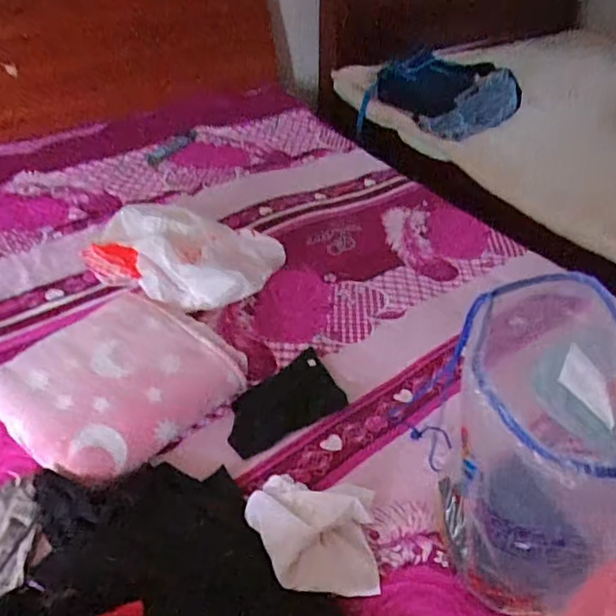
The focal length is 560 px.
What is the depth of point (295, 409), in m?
1.08
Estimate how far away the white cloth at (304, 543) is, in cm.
87.2
